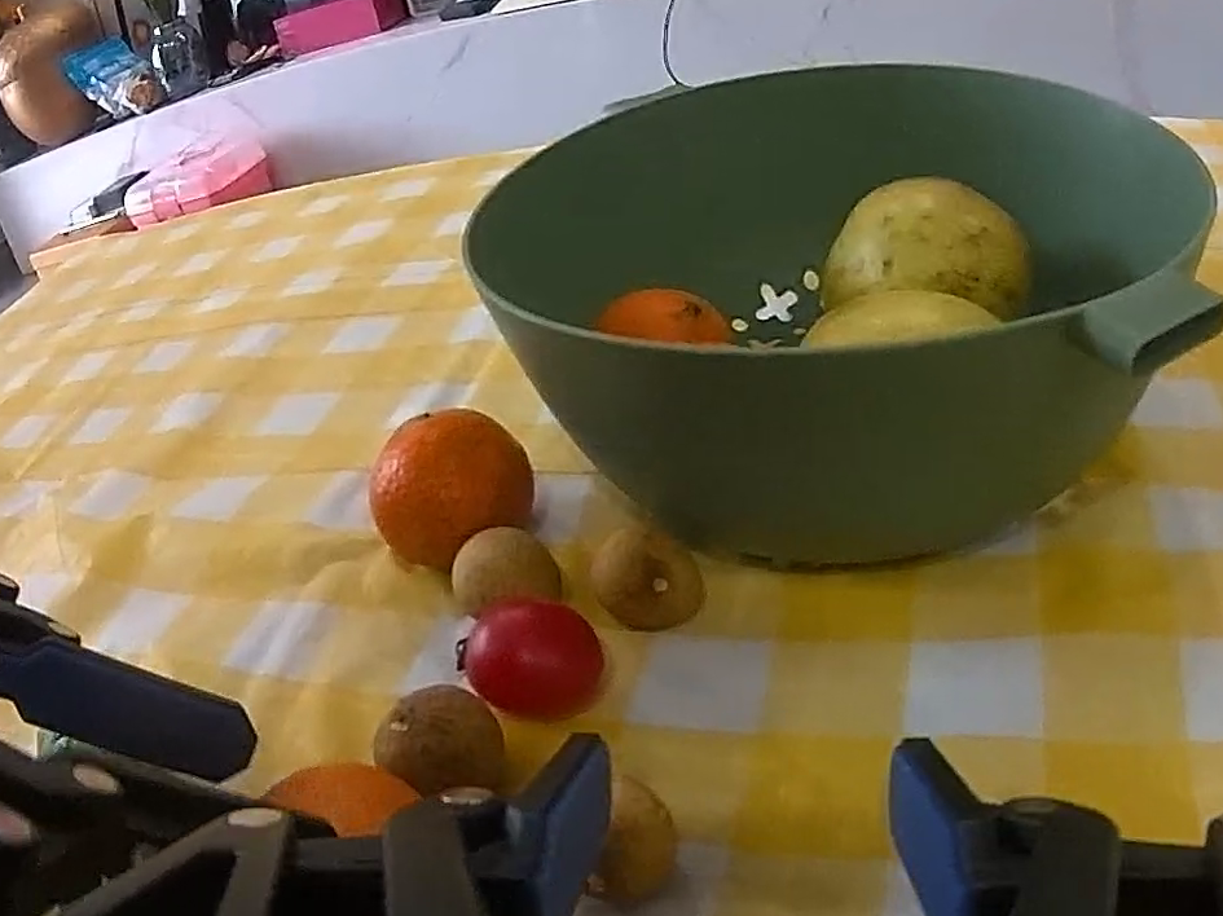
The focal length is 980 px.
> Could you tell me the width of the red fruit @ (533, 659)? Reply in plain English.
My estimate is 34 mm.
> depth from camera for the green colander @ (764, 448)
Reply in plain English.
193 mm.
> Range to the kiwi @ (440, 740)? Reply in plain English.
I'd say 191 mm.
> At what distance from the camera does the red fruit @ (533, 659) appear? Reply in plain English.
About 208 mm from the camera.
